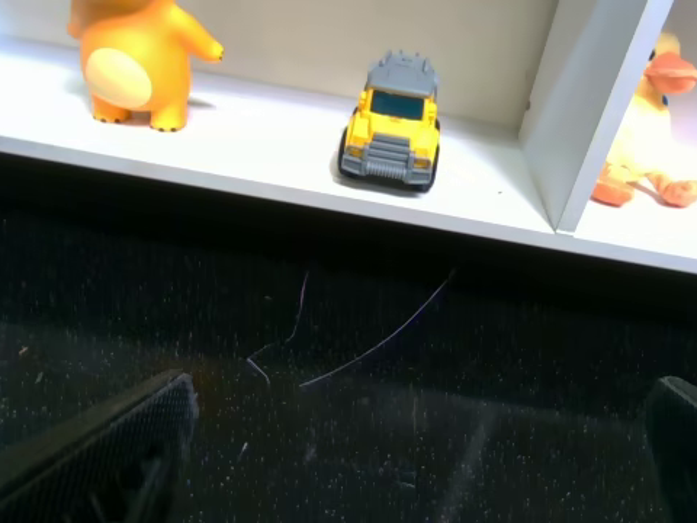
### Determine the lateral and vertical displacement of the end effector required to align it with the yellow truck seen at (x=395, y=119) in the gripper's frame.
It's 0.5 inches left and 1.0 inches up in the gripper's frame.

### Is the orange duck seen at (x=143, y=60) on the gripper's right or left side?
For the orange duck seen at (x=143, y=60), it's left.

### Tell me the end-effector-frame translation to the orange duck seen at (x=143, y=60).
In the end effector's own frame, reaching the orange duck seen at (x=143, y=60) takes a move of 6.9 inches left, 2.2 inches up and 9.6 inches forward.

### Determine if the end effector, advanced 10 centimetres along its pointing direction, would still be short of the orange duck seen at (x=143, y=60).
Yep.

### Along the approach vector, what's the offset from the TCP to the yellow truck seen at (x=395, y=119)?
Still 8.8 inches.

